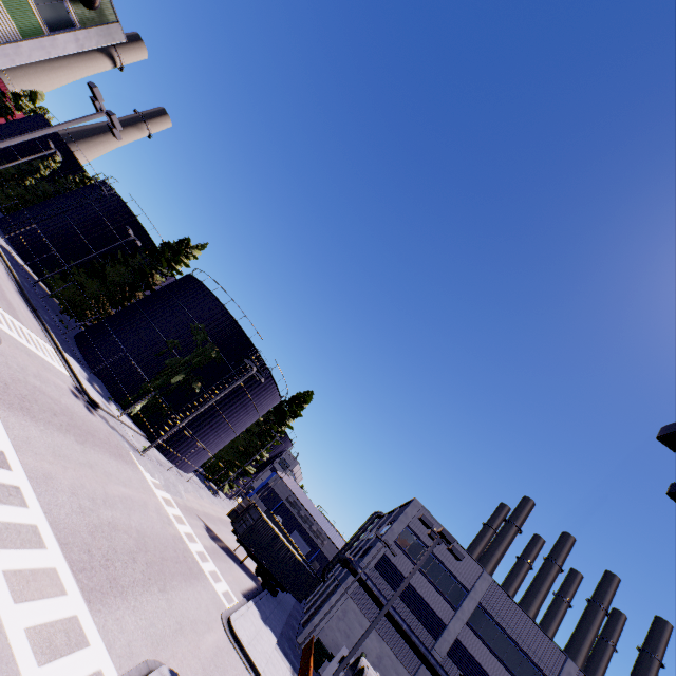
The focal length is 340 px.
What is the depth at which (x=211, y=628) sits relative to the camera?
15.2m

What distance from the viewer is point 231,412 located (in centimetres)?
3394

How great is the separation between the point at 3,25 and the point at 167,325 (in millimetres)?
20741

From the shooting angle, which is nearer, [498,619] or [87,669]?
[87,669]

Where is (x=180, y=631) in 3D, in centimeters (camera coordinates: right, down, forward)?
(-590, 1096, 1263)

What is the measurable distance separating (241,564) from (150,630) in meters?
20.7

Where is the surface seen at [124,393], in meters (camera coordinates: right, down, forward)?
(-18.15, 4.71, 28.69)

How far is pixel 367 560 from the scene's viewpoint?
98.6 feet

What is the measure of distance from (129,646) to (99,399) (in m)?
18.6

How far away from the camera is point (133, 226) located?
134 ft

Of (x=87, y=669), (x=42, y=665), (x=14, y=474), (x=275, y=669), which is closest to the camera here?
(x=42, y=665)

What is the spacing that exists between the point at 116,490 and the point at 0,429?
6682 millimetres

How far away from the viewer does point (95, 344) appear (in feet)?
99.3

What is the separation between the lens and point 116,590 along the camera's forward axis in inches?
428

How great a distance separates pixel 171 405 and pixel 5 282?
581 inches

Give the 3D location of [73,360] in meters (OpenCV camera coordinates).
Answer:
(-19.57, 1.68, 25.00)

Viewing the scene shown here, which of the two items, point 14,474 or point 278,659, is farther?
point 278,659

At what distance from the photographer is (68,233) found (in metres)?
38.2

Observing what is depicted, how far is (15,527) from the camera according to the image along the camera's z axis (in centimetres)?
889

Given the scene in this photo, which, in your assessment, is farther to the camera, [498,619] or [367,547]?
[367,547]

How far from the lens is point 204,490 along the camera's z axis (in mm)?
37375

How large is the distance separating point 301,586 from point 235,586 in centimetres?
1163

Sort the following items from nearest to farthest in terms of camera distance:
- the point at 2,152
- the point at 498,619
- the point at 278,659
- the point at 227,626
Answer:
the point at 227,626, the point at 278,659, the point at 498,619, the point at 2,152
